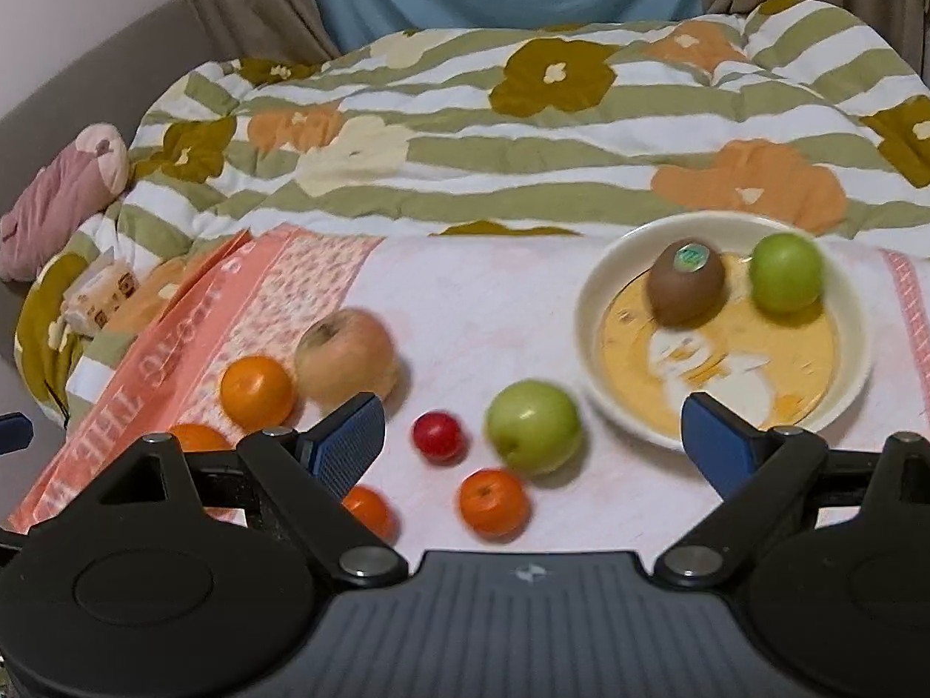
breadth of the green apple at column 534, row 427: 2.0 inches.
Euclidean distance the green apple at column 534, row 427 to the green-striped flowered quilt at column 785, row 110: 29.5 inches.
